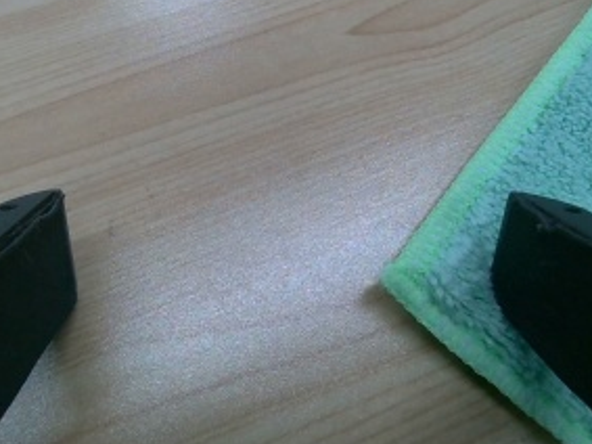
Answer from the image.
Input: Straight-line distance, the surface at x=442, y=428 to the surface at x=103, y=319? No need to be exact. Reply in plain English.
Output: Straight-line distance, the surface at x=442, y=428 to the surface at x=103, y=319: 7 centimeters.
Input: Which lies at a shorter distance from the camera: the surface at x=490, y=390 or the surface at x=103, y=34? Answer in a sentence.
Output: Of the two, the surface at x=490, y=390 and the surface at x=103, y=34, the one nearest the camera is the surface at x=490, y=390.
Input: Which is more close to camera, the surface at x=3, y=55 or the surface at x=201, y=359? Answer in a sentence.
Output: Looking at the surface at x=3, y=55 and the surface at x=201, y=359, what sits nearer the lens is the surface at x=201, y=359.
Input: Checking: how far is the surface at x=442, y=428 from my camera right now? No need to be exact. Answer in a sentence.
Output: The estimated depth of the surface at x=442, y=428 from the camera is 9 centimeters.
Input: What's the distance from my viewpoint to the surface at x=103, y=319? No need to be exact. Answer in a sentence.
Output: Along the camera's viewing axis, the surface at x=103, y=319 is 9 centimeters out.
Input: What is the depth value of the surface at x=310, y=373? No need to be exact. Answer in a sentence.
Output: The camera sees the surface at x=310, y=373 at a depth of 9 centimeters.
